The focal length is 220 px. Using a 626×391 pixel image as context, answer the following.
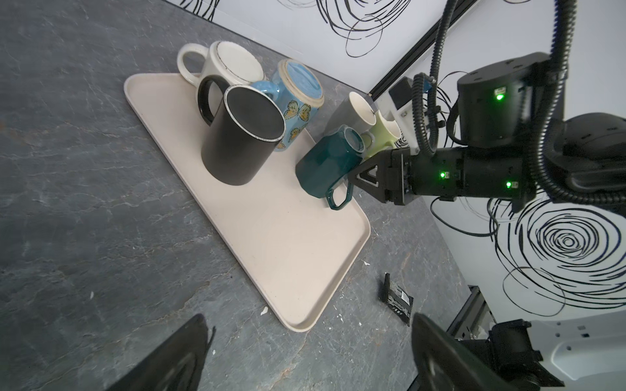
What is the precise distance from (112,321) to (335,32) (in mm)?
724

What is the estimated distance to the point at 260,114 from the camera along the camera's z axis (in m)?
0.266

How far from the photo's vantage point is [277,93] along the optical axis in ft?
1.022

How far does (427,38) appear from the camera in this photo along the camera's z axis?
0.721 meters

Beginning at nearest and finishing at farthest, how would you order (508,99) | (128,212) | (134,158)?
(508,99)
(128,212)
(134,158)

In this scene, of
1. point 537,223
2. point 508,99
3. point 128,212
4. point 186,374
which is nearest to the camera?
point 186,374

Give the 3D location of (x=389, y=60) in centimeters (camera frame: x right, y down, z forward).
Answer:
(27.8, -45.8, 77.2)

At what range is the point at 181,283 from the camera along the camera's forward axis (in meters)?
0.228

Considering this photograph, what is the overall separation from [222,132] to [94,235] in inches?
5.97

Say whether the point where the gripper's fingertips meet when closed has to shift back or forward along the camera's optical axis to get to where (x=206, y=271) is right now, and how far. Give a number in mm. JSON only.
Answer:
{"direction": "forward", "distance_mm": 153}

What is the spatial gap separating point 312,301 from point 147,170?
0.261 meters

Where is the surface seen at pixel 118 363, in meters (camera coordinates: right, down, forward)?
(-0.158, 0.126, 0.179)

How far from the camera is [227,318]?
0.784ft

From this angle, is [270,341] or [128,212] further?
[270,341]

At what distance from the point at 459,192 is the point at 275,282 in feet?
0.812

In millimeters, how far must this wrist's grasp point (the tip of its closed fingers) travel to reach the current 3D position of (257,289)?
195

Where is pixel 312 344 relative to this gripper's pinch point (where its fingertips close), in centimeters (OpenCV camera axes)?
(0.2, 12.6, 19.1)

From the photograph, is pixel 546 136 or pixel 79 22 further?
pixel 79 22

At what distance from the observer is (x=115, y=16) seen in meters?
0.316

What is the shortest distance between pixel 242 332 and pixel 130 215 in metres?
0.167

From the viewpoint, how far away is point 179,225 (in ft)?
0.822

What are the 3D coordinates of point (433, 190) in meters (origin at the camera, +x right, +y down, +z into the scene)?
(0.151, -0.010, 0.270)

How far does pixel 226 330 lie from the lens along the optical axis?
0.769 feet

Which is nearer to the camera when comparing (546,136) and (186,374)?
(186,374)

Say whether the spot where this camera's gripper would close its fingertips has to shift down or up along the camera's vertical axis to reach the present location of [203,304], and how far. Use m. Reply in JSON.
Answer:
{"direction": "down", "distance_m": 0.054}

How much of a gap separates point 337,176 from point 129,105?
0.967 ft

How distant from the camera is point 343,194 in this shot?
18.14 inches
